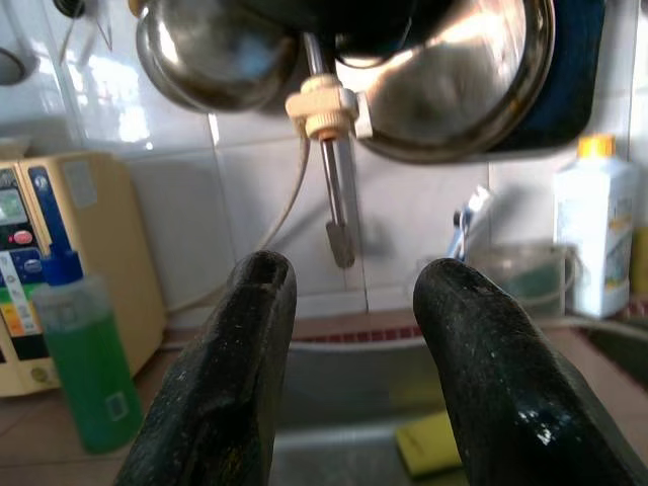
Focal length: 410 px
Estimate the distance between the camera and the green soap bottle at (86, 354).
Roughly 14.7 in.
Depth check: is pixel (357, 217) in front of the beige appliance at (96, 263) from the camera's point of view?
No
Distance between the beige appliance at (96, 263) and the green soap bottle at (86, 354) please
Around 4.5 in, point to point.
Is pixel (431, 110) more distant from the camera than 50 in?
No
